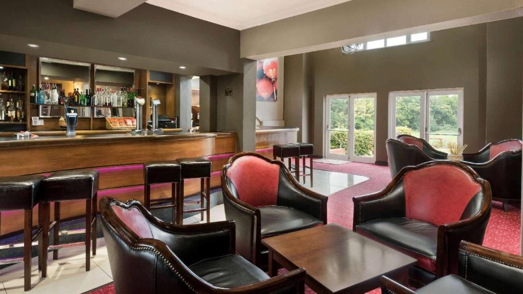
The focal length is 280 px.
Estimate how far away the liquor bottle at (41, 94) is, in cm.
532.8
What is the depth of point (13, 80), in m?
5.211
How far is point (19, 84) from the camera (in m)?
5.320
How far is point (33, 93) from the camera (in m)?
5.301
